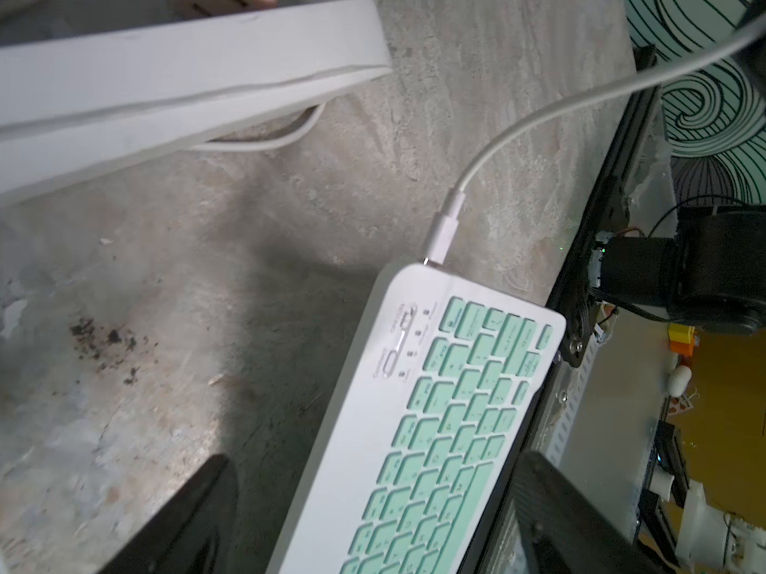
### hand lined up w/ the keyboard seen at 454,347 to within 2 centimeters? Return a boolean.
false

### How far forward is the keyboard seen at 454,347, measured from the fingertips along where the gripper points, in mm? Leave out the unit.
51

